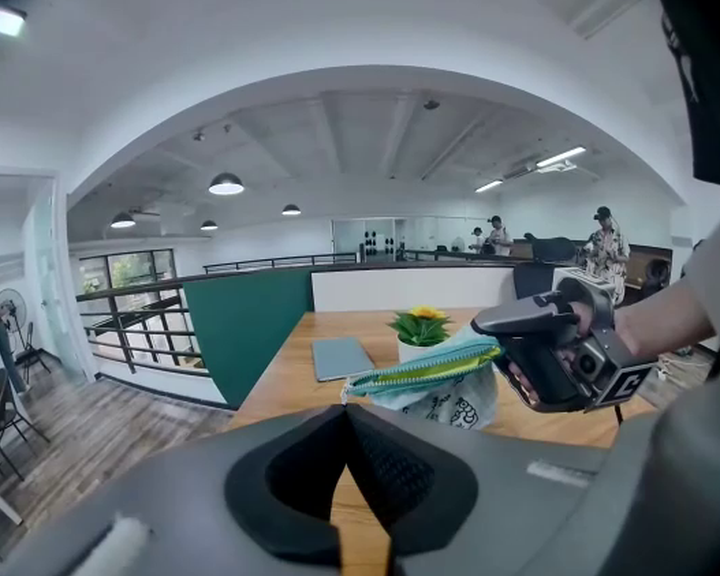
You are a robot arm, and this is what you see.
Query: Can the camera see the raised pouch right now?
Result: Yes.
